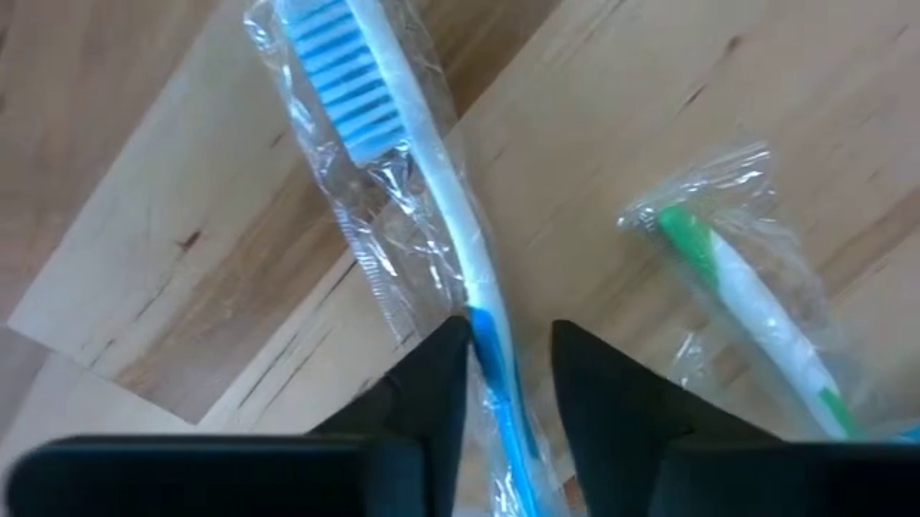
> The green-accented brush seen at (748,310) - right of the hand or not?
Yes.
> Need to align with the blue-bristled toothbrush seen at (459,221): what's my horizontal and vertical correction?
1.1 centimetres left; 3.3 centimetres up.
